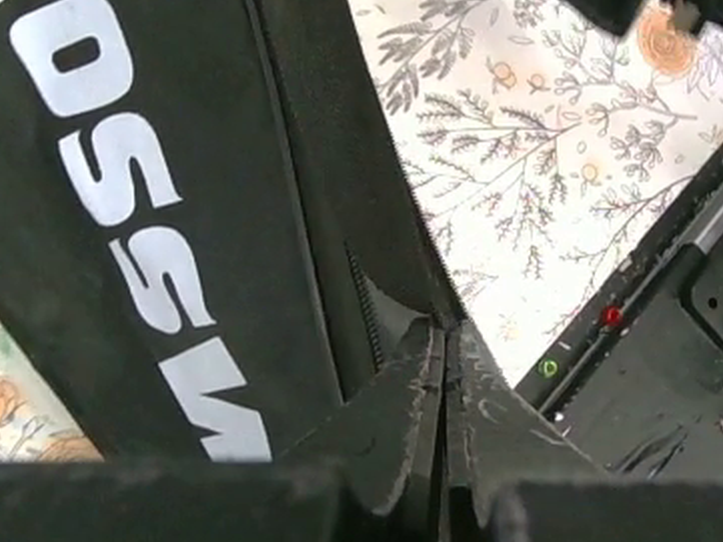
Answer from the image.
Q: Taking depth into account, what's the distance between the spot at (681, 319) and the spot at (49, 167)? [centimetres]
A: 31 cm
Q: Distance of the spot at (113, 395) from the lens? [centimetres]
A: 32 cm
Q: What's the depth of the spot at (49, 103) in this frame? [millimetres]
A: 320 mm
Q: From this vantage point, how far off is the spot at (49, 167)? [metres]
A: 0.32 m
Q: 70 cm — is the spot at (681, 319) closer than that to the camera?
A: yes
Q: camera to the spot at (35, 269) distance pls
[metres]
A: 0.32 m
